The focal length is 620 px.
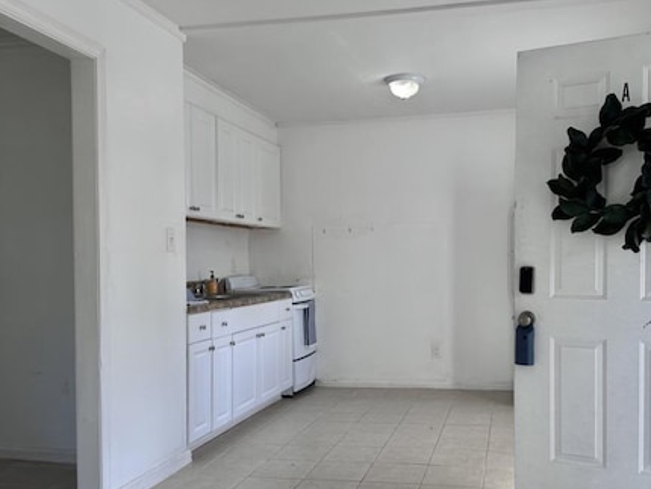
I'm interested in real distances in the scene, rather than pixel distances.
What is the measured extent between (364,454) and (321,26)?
254cm

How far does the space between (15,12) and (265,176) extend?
128 inches

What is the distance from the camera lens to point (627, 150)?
99.8 inches

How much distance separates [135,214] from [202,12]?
1.16m

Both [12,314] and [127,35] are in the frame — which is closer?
[127,35]

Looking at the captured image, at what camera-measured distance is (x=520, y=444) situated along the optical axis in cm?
273

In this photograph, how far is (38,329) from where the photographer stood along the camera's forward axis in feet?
12.7

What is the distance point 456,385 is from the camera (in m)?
5.54

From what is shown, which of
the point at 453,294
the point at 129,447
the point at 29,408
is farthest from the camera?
the point at 453,294

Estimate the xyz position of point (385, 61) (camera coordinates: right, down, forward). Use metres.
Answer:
(0.41, -1.22, 4.21)

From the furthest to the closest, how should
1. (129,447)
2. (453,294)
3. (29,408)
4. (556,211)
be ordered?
1. (453,294)
2. (29,408)
3. (129,447)
4. (556,211)

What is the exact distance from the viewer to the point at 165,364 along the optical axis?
348cm

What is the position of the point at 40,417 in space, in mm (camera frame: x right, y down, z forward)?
(-1734, 1059, 3848)

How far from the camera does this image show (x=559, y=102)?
272 cm

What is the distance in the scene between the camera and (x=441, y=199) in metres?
5.66

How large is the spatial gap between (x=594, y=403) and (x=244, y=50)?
116 inches

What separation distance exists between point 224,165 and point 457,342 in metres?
2.58

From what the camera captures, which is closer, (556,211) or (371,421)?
(556,211)

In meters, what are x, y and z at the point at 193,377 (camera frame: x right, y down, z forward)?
(-0.80, 0.82, 3.79)

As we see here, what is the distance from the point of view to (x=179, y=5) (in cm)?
339

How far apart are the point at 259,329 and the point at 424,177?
6.99 ft

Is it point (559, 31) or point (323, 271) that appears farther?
point (323, 271)

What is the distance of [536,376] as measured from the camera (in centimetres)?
272
